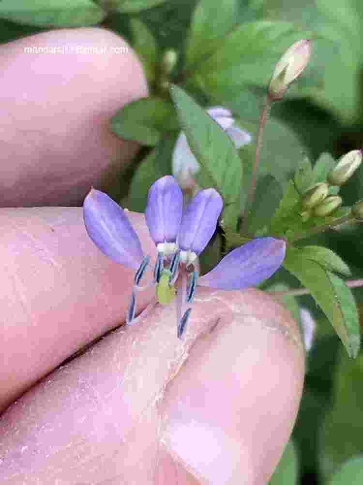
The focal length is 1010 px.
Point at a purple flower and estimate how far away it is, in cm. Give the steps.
Position in the image: (177, 245)
Edge pixels: (84, 218), (272, 273)
Apparent span = √((272 − 84)² + (273 − 218)²) = 196 px
Real span ≈ 2.1 cm
Distance = focal length × real span ÷ apparent span = 1010 × 2.1 ÷ 196 = 10.8 cm
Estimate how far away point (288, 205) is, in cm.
11.4
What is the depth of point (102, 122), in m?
0.135
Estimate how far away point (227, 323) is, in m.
0.118
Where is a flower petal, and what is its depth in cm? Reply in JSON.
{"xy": [246, 265], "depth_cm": 10.6}
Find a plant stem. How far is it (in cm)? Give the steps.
Position in the image: (255, 164)
Edge pixels: (243, 233), (268, 95)
Apparent span = √((268 − 243)² + (233 − 95)²) = 140 px
Real span ≈ 1.6 cm
Distance = focal length × real span ÷ apparent span = 1010 × 1.6 ÷ 140 = 11.5 cm
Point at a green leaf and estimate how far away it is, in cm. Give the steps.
Position in the image: (211, 153)
Edge pixels: (175, 86), (235, 224)
Apparent span = √((235 − 175)² + (224 − 86)²) = 150 px
Real span ≈ 1.7 cm
Distance = focal length × real span ÷ apparent span = 1010 × 1.7 ÷ 150 = 11.4 cm
